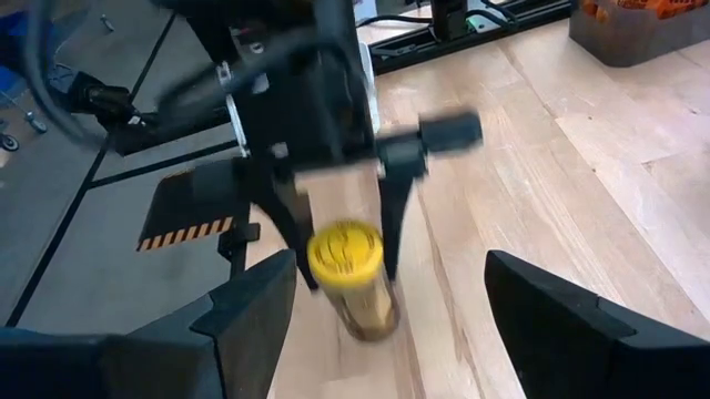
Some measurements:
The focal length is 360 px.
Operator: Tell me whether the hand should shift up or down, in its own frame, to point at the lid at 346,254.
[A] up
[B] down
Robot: [B] down
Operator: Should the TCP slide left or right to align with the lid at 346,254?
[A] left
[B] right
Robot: [A] left
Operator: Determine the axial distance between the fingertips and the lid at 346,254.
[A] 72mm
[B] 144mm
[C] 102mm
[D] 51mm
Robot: [C] 102mm
